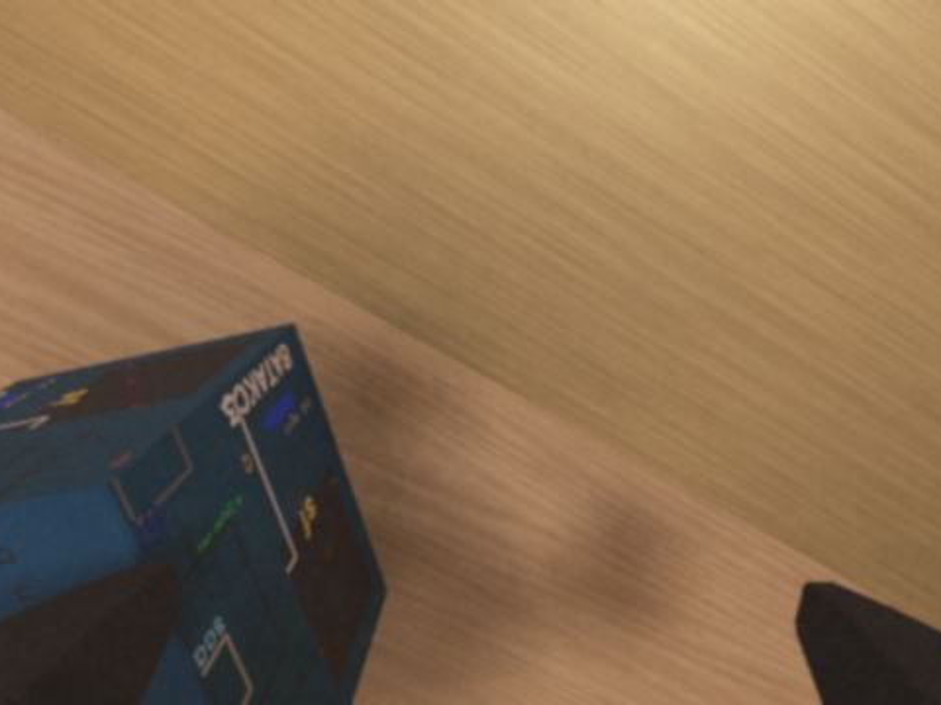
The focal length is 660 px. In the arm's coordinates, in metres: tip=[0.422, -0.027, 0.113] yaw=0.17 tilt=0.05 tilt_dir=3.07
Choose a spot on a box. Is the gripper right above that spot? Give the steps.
Box: pixel (132, 490)
Spot straight below the gripper: (511, 367)
Offset right in the image: about -0.067 m
Offset up in the image: about 0.008 m, after correcting for the viewing angle (in raw pixels, the point is below the landing spot)
Image right, in the arm's axes = (cos(yaw), sin(yaw)) = (cos(0.17), sin(0.17)) = (0.986, 0.169)
Image up, in the arm's axes = (-sin(yaw), cos(yaw)) = (-0.169, 0.986)
Move = offset right * image right + offset up * image up = -0.067 * (0.986, 0.169) + 0.008 * (-0.169, 0.986) = (-0.067, -0.003) m
Goal = tip + move = (0.422, -0.027) + (-0.067, -0.003) = (0.355, -0.030) m
Length of the move = sqrt((-0.067)^2 + (-0.003)^2) = 0.067 m
Lined up (within 0.02 m)? 0.067 >= 0.02, so no
